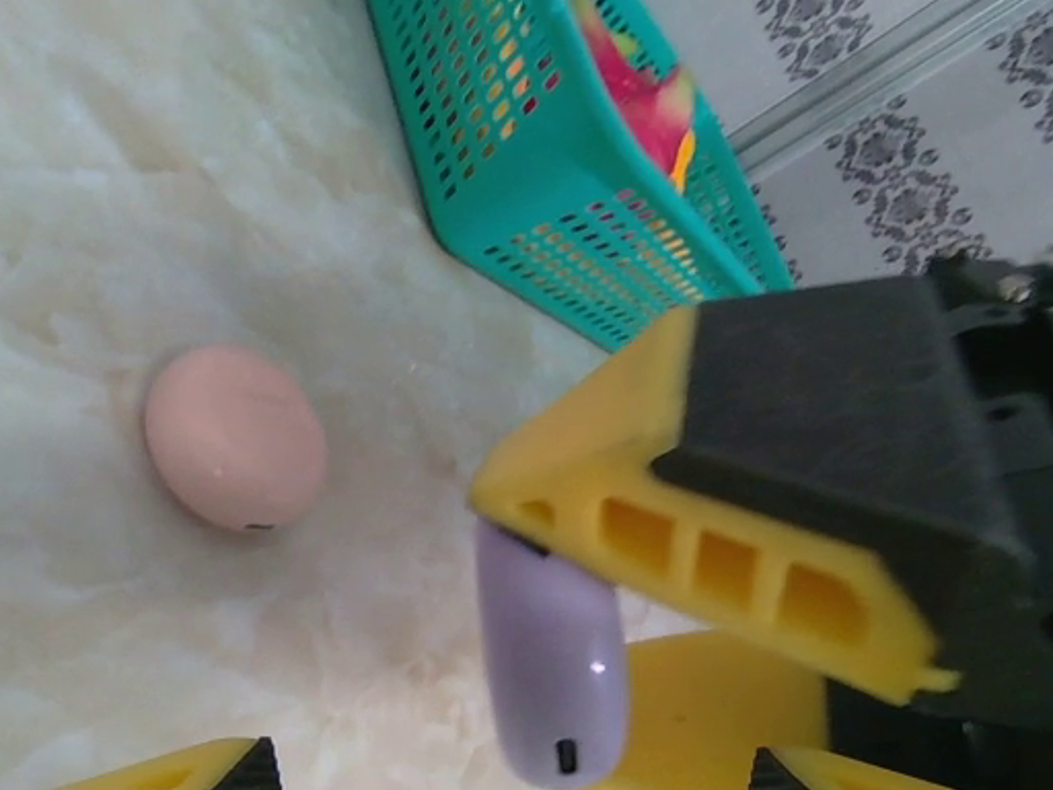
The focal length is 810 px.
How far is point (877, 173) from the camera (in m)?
0.68
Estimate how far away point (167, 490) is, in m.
0.20
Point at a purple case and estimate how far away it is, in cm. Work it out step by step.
Location: (552, 667)
Opposite edges: (543, 551), (571, 788)
Size in pixels = √((571 - 543)² + (788 - 551)²) = 239 px
Actual size ≈ 3.5 cm
Distance = focal length × actual size / size in pixels = 810 × 3.5 / 239 = 11.9 cm
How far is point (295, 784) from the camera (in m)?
0.19
